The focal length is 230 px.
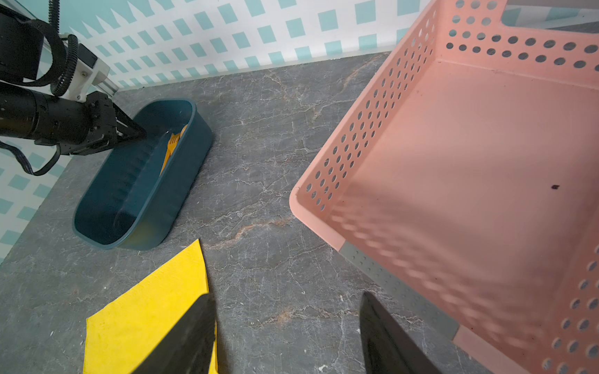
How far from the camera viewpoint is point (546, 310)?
195mm

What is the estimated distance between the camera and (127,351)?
11.59 inches

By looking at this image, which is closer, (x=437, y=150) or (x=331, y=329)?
(x=331, y=329)

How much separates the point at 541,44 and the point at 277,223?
1.089ft

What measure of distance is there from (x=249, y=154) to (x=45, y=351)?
0.42m

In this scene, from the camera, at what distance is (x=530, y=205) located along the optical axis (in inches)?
8.84

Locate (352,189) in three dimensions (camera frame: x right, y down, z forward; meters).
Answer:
(0.062, 0.002, 0.284)

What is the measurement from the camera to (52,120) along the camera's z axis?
0.27 meters

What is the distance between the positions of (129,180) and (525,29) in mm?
586

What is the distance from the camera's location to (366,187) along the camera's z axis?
280 mm

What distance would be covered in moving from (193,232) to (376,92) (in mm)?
301

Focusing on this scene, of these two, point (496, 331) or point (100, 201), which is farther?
point (100, 201)

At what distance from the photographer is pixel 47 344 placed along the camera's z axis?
345mm

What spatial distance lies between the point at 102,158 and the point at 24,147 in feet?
0.79

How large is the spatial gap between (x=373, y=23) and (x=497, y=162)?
0.881 ft

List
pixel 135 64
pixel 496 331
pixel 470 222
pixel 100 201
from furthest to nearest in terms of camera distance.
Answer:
pixel 135 64, pixel 100 201, pixel 470 222, pixel 496 331

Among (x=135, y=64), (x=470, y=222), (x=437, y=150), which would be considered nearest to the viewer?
(x=470, y=222)

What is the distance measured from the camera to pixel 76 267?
15.57 inches

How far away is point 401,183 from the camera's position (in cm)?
26.9

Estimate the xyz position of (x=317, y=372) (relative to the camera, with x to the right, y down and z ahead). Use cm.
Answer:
(1.6, 16.2, 22.7)

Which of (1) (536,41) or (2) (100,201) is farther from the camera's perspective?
(2) (100,201)

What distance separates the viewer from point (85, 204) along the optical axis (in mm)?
360

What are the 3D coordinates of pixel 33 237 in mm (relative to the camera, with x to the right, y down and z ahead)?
(-582, 104, 480)
